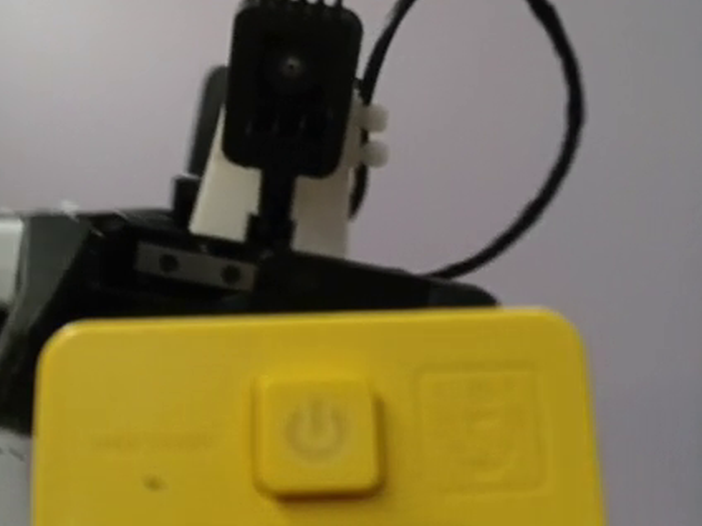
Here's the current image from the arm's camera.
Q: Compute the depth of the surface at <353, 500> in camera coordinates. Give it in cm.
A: approx. 8.1 centimetres
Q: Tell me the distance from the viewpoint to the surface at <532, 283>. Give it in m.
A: approx. 0.887 metres
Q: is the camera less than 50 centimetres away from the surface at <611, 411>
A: no
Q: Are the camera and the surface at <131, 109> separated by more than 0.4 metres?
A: yes
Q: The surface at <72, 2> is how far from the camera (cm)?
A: approx. 75.7 centimetres
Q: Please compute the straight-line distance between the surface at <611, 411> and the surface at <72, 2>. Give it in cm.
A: approx. 70.9 centimetres
